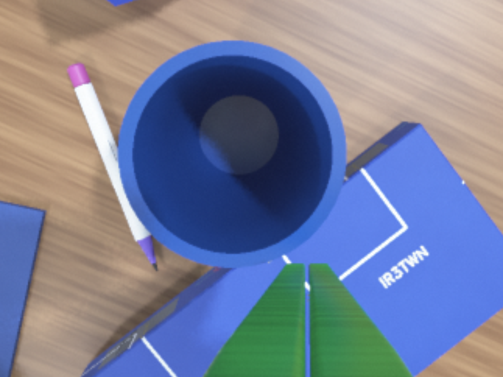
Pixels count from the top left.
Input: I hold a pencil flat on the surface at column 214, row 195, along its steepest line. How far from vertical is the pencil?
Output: 8°
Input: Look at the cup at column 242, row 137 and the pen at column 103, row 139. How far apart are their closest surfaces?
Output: 0.03 meters
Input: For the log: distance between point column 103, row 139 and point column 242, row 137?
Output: 0.06 meters
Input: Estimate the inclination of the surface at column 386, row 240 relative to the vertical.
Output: 90°
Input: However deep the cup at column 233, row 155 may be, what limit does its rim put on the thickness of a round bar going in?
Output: 0.06 meters
